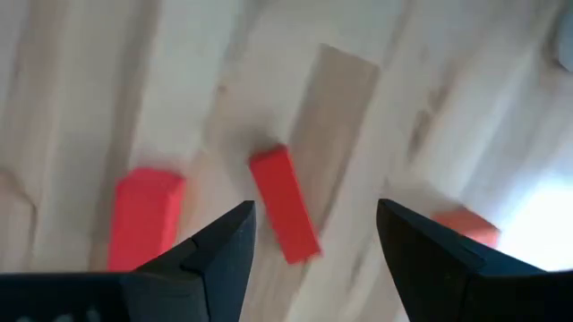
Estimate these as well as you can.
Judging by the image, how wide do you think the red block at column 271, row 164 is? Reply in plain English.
The red block at column 271, row 164 is approximately 2.4 centimeters in width.
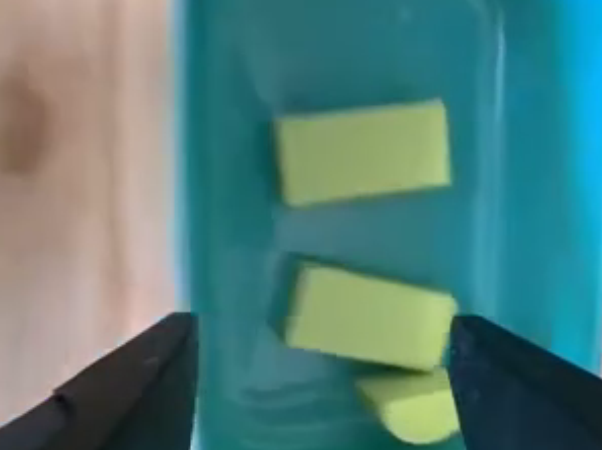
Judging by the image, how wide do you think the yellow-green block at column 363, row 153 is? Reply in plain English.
The yellow-green block at column 363, row 153 is approximately 2.9 centimeters in width.
